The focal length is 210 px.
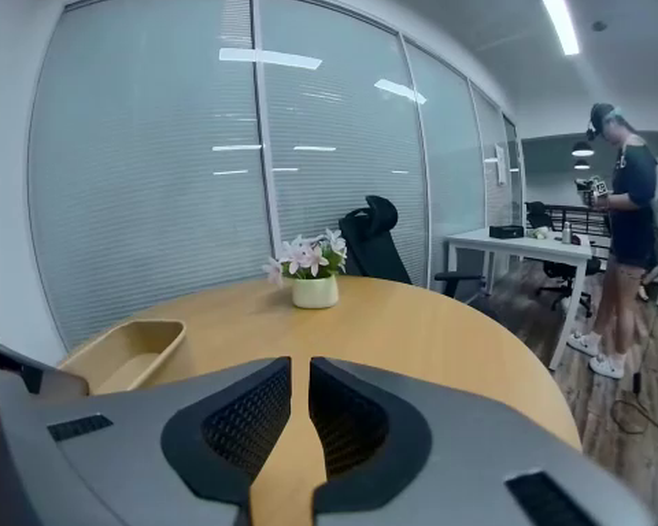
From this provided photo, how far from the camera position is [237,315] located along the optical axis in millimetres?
523

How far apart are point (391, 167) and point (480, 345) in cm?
112.4

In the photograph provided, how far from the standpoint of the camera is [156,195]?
62.8 centimetres

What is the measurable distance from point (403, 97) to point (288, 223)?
119.9 centimetres

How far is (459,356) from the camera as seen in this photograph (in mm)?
312

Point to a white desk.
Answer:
(514, 241)

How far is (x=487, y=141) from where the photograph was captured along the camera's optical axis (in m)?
1.889

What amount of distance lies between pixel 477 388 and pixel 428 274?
140.9cm

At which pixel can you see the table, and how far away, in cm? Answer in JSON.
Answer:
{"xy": [420, 325], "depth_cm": 42.4}

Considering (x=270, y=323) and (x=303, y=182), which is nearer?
(x=270, y=323)

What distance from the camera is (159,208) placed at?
0.644 metres

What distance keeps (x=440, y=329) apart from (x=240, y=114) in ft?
3.405

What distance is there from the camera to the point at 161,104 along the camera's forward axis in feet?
1.799

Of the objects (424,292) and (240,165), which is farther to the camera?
(240,165)

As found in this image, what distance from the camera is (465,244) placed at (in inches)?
55.89

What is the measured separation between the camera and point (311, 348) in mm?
376

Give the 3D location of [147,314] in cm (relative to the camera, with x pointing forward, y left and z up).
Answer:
(51.5, 57.7, -17.3)

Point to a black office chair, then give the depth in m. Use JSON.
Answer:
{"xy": [377, 241], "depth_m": 0.980}

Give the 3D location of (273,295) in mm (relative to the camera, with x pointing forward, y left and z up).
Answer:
(665, 182, -108)

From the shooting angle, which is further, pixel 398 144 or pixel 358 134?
pixel 398 144

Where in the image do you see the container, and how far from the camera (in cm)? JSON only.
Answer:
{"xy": [132, 351], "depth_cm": 16.6}
